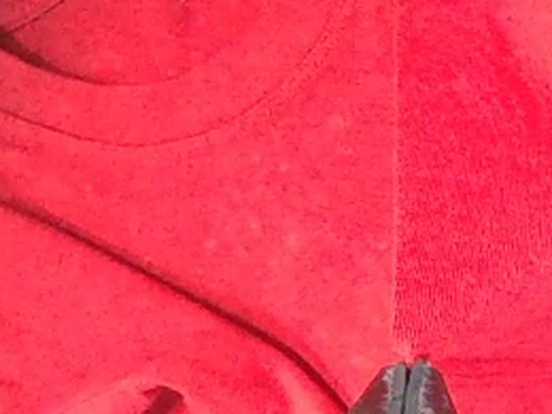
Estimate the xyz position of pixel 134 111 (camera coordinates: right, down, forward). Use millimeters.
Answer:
(-45, -31, 291)

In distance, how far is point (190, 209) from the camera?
0.288 meters

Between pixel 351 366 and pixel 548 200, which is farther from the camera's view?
pixel 351 366

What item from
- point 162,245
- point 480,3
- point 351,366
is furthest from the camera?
point 162,245

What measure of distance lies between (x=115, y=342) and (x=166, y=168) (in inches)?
2.33

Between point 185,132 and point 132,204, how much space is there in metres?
0.032

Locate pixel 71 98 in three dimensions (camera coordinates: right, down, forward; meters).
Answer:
(-0.067, -0.035, 0.301)

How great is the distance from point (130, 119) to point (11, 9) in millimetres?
56

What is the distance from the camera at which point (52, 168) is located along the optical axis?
1.007ft

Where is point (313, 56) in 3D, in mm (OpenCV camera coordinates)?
(12, -46, 264)

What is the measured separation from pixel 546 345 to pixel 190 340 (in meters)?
0.116

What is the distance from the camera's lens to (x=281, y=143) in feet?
0.894

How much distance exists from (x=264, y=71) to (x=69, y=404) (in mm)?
122

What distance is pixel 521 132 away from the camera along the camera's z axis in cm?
20.9

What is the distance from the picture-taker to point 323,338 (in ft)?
0.897

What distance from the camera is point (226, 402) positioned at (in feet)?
0.878

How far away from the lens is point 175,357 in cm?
26.7

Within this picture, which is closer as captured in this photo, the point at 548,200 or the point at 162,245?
the point at 548,200

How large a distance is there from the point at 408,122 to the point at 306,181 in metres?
0.056

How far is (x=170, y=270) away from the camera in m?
0.293

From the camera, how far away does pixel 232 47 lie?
0.902 ft

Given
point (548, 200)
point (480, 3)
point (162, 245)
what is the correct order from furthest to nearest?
point (162, 245), point (480, 3), point (548, 200)

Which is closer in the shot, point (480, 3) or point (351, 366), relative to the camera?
point (480, 3)
